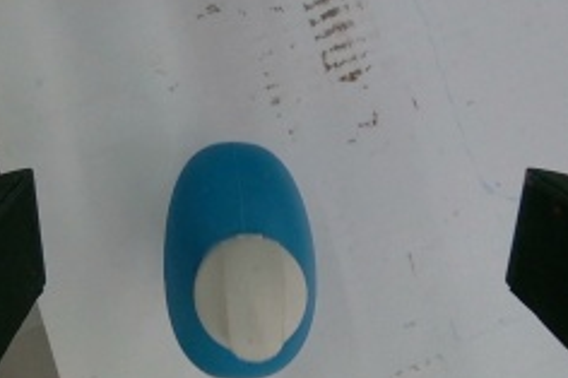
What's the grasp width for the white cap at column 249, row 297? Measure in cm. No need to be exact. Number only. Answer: 3
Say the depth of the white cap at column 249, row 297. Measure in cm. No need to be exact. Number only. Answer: 14
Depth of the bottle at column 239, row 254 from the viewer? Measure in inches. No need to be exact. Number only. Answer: 6
